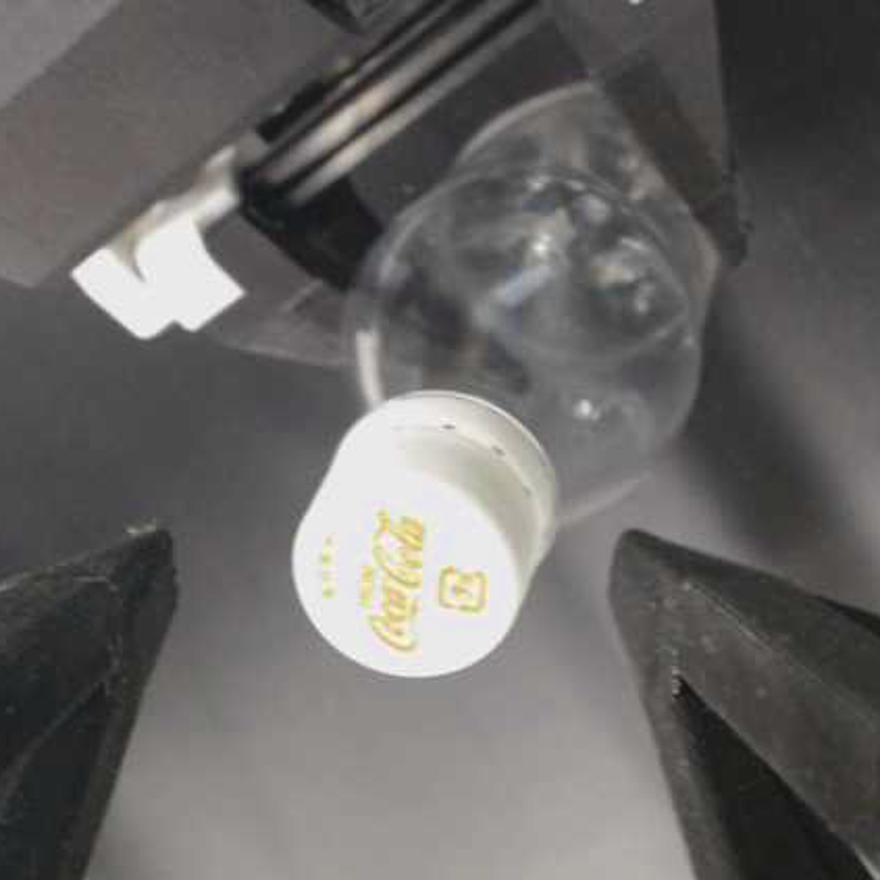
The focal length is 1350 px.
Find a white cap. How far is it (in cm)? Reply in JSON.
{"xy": [423, 535], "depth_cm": 17.4}
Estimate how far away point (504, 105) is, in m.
0.346
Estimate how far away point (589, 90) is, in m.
0.322
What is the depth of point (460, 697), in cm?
43.5
